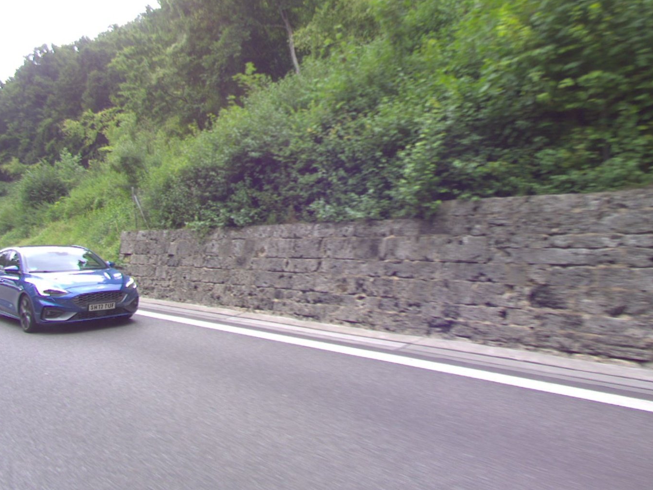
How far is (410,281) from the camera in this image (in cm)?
732

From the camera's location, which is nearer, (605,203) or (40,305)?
(605,203)

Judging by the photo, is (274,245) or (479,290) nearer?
(479,290)

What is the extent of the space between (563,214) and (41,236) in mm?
27350

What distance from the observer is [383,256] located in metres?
7.74

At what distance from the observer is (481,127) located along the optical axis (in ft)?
24.1

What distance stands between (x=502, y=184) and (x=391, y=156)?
228 cm

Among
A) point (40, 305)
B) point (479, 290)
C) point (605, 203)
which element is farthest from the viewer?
point (40, 305)

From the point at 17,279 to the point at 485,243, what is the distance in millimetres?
8573

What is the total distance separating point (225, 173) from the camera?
10.5m

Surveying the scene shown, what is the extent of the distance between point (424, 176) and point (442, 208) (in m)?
0.57

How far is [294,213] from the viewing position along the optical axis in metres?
9.56

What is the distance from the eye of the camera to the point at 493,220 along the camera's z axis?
673cm

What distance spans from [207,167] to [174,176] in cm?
203

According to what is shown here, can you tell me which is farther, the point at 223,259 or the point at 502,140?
the point at 223,259

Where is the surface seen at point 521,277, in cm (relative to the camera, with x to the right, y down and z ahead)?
(253, 41, 626)

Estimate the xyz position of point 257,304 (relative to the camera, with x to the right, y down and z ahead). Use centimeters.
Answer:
(-135, 114, 945)

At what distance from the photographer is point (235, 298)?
32.5 ft

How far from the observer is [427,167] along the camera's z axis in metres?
7.35

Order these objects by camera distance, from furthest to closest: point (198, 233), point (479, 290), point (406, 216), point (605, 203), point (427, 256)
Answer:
point (198, 233) > point (406, 216) > point (427, 256) > point (479, 290) > point (605, 203)

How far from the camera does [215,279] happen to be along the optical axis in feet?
34.6

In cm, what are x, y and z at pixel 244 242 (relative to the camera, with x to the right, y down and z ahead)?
(-173, -5, 1018)

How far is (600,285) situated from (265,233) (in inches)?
240
